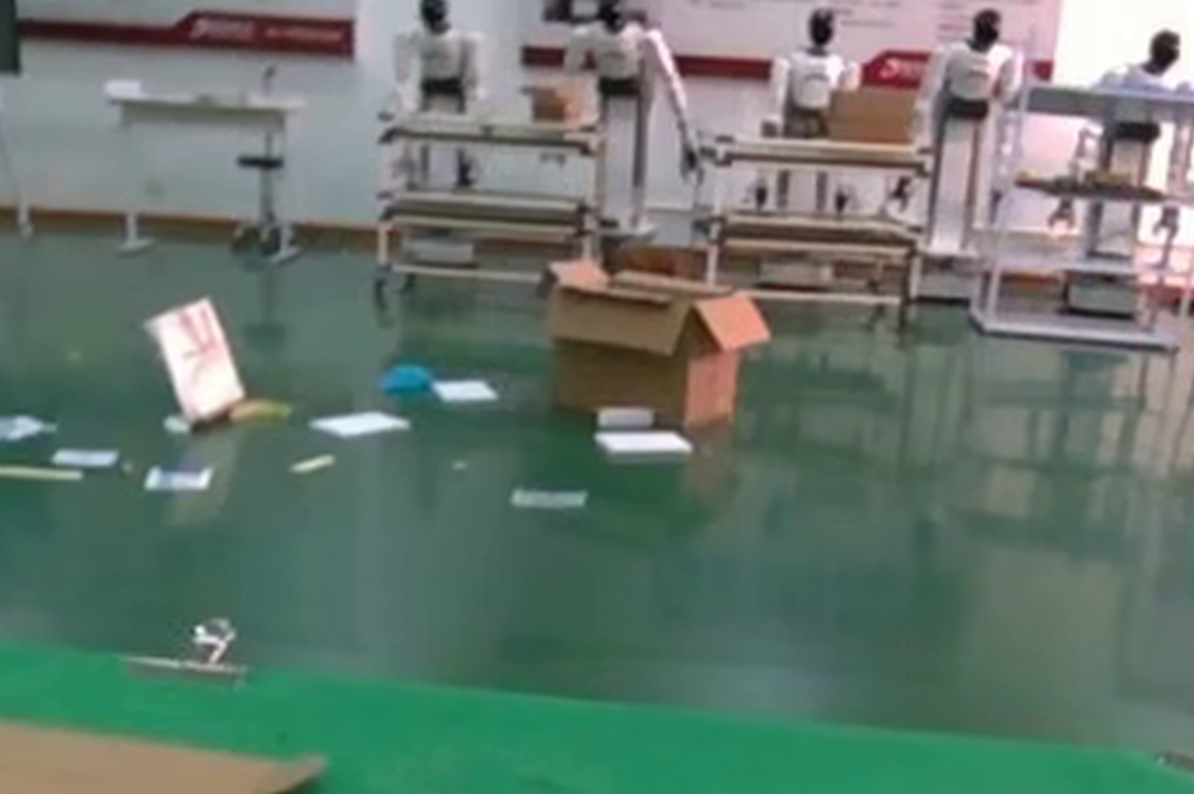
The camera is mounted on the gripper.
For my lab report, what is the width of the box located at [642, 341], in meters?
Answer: About 0.383 meters across.
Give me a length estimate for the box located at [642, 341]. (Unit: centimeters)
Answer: 59.4 centimeters.
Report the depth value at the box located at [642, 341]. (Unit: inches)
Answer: I'd say 164.5 inches.
